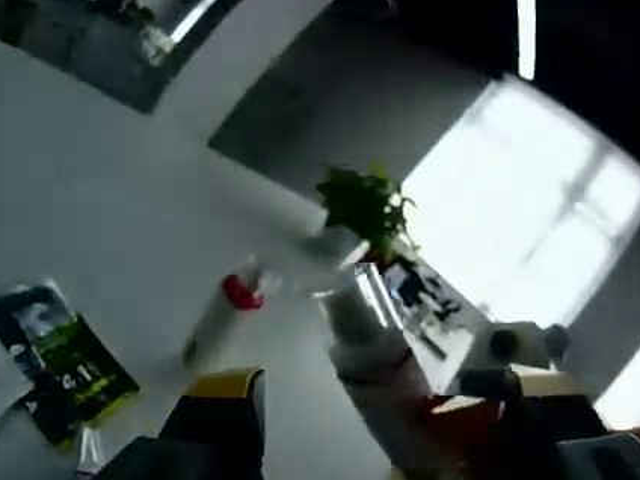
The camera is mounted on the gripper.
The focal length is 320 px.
1. What's the distance from my viewpoint to the spot at pixel (350, 27)?
3.0 metres
2. what depth is the spot at pixel (408, 221) at
1.2 metres
3. What is the direct line distance between the spot at pixel (201, 20) and the spot at pixel (350, 27)?
1.6 metres
4. dist the spot at pixel (548, 203) to the spot at pixel (168, 308)?
2.5 metres
5. What's the camera-distance offset of the spot at pixel (213, 14) beyond the spot at pixel (168, 308)?
1.8 metres
6. Depth reading at the spot at pixel (604, 245)?
1.7 metres
